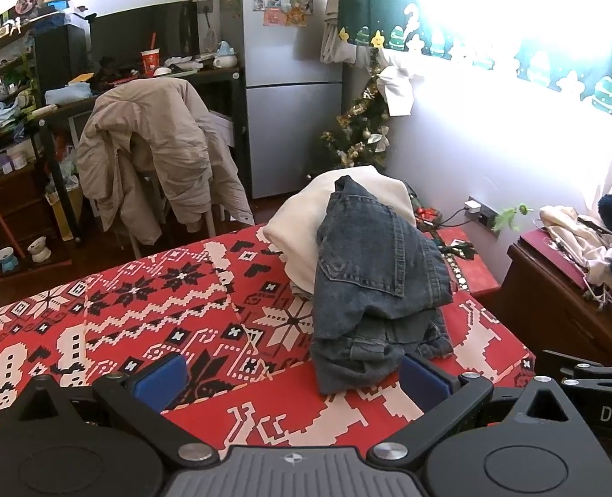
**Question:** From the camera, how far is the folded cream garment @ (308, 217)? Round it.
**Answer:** Around 44 centimetres

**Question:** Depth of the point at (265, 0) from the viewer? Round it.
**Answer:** Around 96 centimetres

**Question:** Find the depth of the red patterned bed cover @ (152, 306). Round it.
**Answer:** Around 42 centimetres

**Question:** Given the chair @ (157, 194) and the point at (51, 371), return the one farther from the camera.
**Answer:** The chair @ (157, 194)

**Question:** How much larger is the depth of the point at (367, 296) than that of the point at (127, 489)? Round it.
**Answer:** Around 31 centimetres

